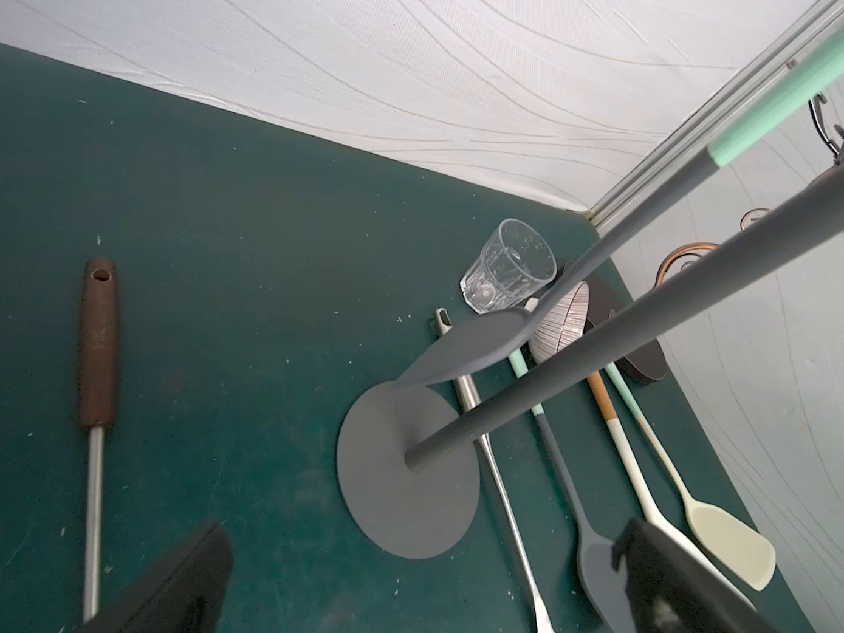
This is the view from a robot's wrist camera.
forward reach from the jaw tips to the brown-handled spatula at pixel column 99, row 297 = 18.6 centimeters
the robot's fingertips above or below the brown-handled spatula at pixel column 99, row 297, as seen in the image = below
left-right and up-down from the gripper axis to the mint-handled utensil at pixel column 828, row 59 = 12.6 centimeters to the right, 9.7 centimeters up
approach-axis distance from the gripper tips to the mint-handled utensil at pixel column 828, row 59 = 8.5 centimeters
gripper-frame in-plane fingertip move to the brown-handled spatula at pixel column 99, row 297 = 21.9 centimeters to the left, 2.6 centimeters down
